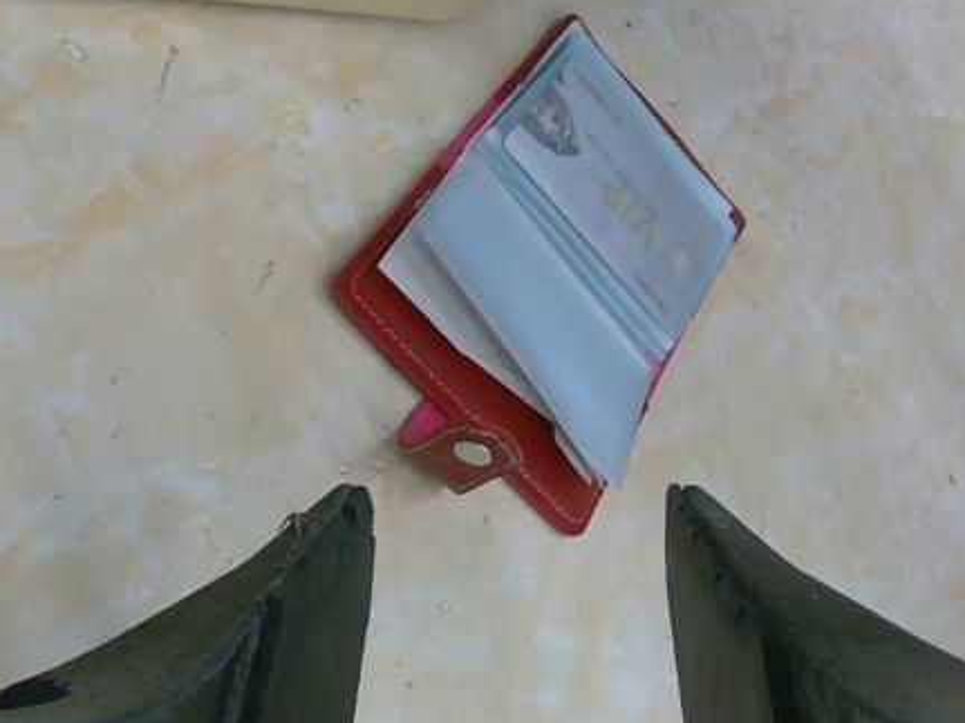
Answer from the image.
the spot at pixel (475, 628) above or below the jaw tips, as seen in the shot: Below.
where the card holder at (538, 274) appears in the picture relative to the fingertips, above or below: Above.
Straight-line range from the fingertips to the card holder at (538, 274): 0.151 m.
